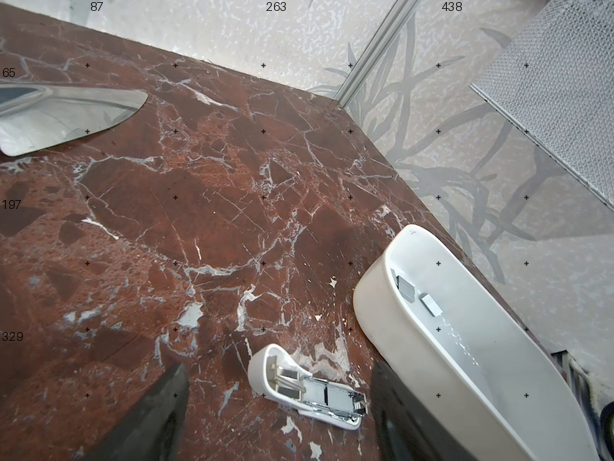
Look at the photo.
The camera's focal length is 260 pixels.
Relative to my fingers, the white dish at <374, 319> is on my right.
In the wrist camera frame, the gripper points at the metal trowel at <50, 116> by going up.
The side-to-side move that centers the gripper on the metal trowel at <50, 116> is 7.1 in to the left.
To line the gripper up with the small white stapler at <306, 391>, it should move 0.8 in to the right and 3.6 in down.
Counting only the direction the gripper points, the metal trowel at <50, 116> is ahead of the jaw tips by 6.4 in.
